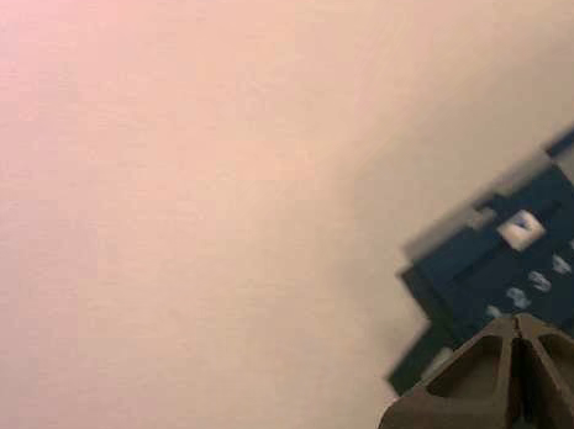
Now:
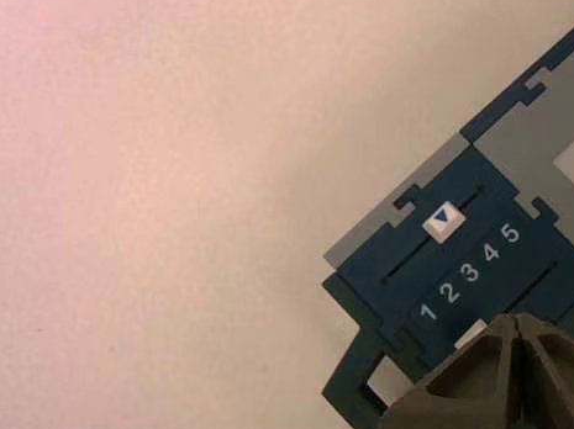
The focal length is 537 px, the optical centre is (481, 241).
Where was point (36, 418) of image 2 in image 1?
[89, 374]
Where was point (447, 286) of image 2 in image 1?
[515, 291]
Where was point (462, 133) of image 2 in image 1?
[543, 149]
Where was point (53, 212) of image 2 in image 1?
[134, 179]
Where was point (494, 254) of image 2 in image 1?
[564, 267]
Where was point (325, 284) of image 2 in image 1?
[402, 275]
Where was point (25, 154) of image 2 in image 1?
[116, 122]
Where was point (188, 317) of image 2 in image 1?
[247, 295]
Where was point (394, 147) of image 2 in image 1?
[464, 158]
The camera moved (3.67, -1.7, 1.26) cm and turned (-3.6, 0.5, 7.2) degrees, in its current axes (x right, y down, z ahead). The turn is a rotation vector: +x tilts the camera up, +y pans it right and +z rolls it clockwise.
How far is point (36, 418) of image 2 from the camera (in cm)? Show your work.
Match in image 1: (89, 374)
Lens distortion: too large to triangulate
Depth ≈ 34.3 cm
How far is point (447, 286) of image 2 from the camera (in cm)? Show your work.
Match in image 1: (515, 291)
Lens distortion: small
Without the rotation = (515, 291) rotated by (3.6, -0.5, -7.2) degrees = (514, 253)
Disparity in x = 514 − 447 = 67 px
Pixels from centre = 514 − 481 = 33 px
Depth = (focal length × move right − pixels from centre × move ahead) / disparity = (537 × 3.67 − 33 × 1.26) / 67 = (1970.79 − 41.58) / 67 = 1929.21 / 67 = 28.8 cm
